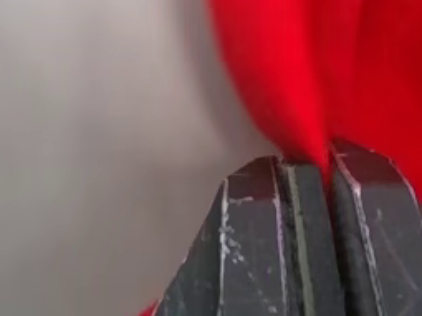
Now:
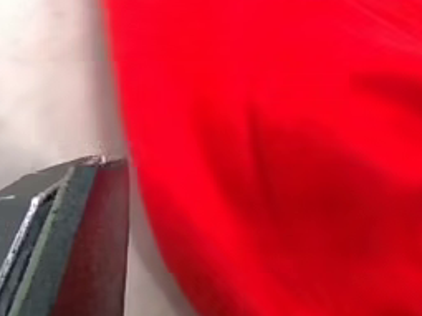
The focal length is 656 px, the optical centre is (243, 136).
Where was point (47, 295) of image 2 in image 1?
on the gripper
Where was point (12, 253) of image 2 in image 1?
on the gripper
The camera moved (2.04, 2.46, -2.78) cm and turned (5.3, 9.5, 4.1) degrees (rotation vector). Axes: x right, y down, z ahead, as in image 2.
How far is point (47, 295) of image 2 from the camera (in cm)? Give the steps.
Match in image 1: it moves with the camera, so can't triangulate
Depth by eye ≈ 6.4 cm
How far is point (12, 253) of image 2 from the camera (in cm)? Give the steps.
Match in image 1: it moves with the camera, so can't triangulate
Depth by eye ≈ 6.7 cm
